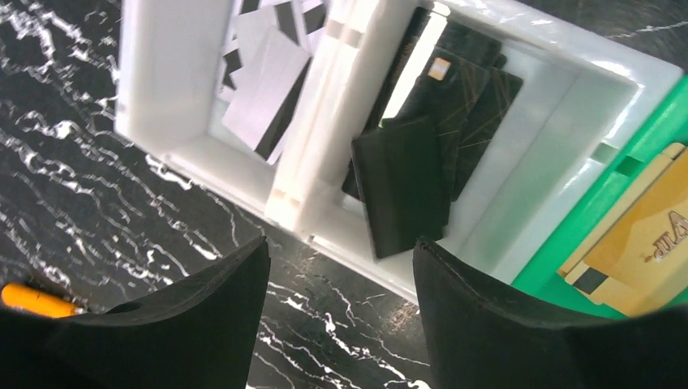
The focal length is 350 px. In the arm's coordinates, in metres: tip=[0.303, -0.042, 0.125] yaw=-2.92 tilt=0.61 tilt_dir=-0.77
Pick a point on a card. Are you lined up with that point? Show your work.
Card: at (471, 134)
Spot straight below the gripper: (386, 183)
Offset right in the picture ≈ 0.047 m
Offset up in the picture ≈ 0.029 m
Picture right, in the arm's axes = (cos(yaw), sin(yaw)) = (cos(-2.92), sin(-2.92)) = (-0.976, -0.220)
Picture up, in the arm's axes = (-sin(yaw), cos(yaw)) = (0.220, -0.976)
Move = offset right × picture right + offset up × picture up = 0.047 × (-0.976, -0.220) + 0.029 × (0.220, -0.976) = (-0.039, -0.039) m
Target = tip + move = (0.303, -0.042) + (-0.039, -0.039) = (0.264, -0.081) m
Distance to move = √((-0.039)² + (-0.039)²) = 0.055 m
Lined up (within 0.02 m)? 0.055 ≥ 0.02, so no
